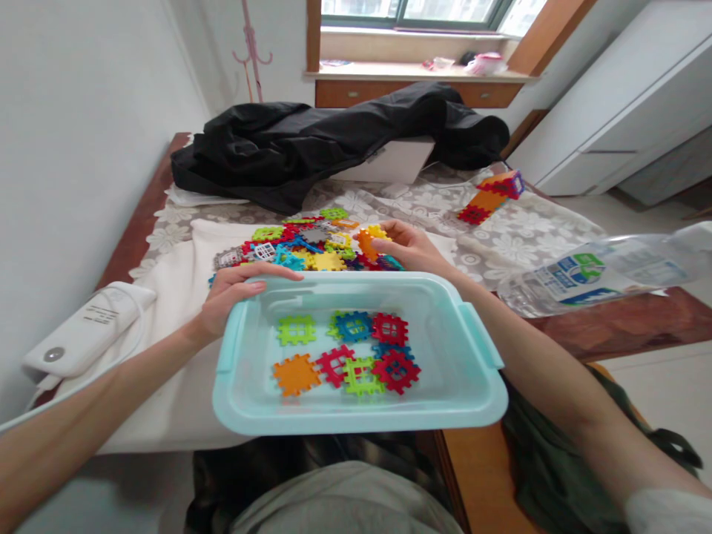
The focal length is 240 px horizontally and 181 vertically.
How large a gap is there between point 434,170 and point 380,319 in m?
0.609

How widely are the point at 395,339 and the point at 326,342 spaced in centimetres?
9.7

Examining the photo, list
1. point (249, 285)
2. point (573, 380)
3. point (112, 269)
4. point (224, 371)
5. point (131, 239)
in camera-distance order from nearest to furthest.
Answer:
point (224, 371)
point (249, 285)
point (573, 380)
point (112, 269)
point (131, 239)

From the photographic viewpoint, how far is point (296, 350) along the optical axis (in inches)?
12.33

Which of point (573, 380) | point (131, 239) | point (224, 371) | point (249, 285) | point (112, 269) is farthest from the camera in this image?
point (131, 239)

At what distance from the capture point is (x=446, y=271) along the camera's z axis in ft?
1.080

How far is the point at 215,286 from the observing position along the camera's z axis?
0.235 metres

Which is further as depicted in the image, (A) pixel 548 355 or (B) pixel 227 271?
(A) pixel 548 355

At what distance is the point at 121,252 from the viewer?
366 mm

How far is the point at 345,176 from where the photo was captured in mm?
613

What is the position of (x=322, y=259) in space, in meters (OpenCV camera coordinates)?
(-0.054, -0.015, 0.369)

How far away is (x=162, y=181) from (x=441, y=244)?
2.203ft

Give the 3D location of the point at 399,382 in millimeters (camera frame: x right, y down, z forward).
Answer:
(52, 189, 306)

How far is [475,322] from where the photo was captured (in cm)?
25.4

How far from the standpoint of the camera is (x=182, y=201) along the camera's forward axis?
461 mm

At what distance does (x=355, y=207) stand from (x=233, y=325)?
432 millimetres

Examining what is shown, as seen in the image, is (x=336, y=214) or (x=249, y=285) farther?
(x=336, y=214)

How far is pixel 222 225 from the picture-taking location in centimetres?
39.8

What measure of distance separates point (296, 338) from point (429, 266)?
222 mm

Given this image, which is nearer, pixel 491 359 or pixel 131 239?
pixel 491 359

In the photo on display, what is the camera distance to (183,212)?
44.5 centimetres

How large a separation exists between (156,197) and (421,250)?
22.73 inches

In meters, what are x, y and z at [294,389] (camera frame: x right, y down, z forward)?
(-0.075, 0.197, 0.281)
